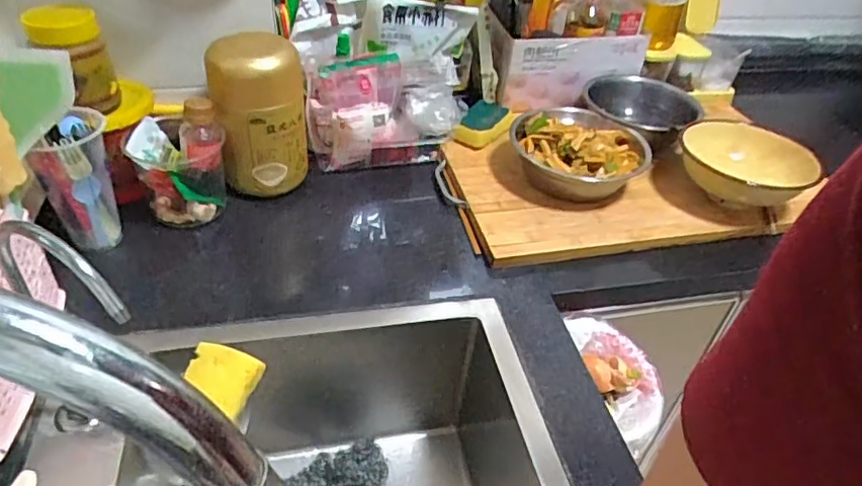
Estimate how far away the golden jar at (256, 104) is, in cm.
73.3
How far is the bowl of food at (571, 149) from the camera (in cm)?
82.4
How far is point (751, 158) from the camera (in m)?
0.795
